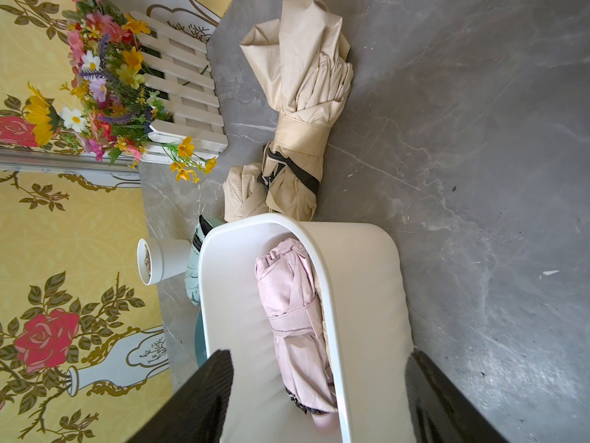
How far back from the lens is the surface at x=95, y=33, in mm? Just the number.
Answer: 337
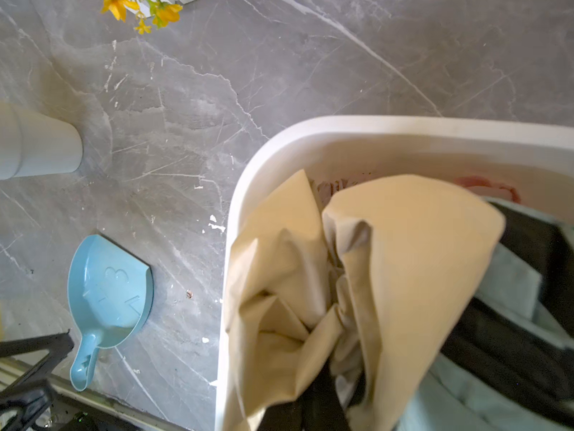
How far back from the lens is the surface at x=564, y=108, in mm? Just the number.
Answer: 170
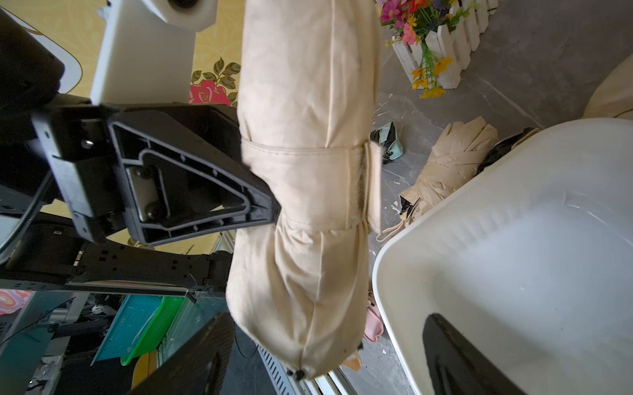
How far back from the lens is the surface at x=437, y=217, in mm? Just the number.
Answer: 240
